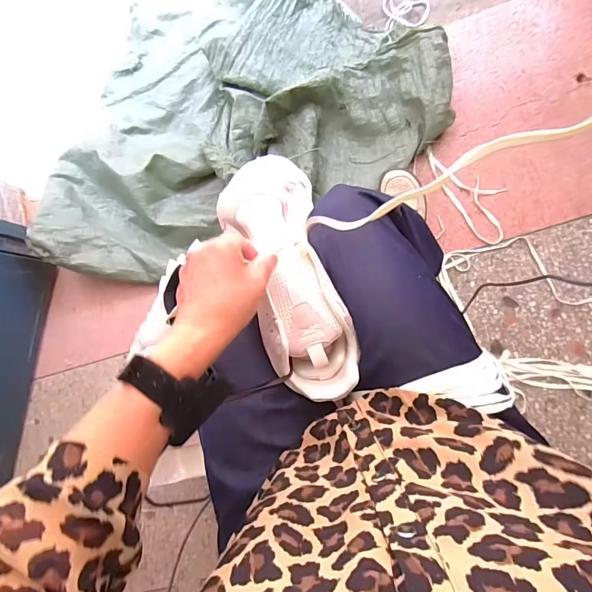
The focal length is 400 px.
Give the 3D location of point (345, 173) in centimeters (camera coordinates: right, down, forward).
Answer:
(11.0, -27.5, 88.5)

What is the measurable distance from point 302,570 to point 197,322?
0.170 m

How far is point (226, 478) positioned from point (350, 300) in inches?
8.79

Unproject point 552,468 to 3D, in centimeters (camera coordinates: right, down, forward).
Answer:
(17.2, 11.5, 26.5)

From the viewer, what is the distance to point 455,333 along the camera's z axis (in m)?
0.402

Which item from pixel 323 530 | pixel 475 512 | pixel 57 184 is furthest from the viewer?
pixel 57 184

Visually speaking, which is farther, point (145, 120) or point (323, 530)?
point (145, 120)

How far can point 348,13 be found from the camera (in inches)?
36.40

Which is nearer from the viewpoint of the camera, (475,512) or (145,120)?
(475,512)

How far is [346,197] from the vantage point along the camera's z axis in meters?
0.434

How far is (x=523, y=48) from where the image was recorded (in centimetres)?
86.9

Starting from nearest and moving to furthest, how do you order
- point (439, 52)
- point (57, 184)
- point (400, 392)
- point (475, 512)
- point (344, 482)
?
point (475, 512) → point (344, 482) → point (400, 392) → point (439, 52) → point (57, 184)

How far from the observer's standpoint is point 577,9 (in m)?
0.865

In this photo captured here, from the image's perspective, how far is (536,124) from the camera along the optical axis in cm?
85.5

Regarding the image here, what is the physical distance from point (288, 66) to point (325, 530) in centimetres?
92.1

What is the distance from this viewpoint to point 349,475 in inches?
12.97

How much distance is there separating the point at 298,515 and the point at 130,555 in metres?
0.111

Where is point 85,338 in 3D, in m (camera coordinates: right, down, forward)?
(-0.545, 0.111, 1.026)

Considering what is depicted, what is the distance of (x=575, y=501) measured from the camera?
0.241 m

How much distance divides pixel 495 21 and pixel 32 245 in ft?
3.742

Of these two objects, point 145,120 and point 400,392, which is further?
point 145,120

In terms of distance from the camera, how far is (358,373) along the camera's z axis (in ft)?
1.369

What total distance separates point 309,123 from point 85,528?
0.816m
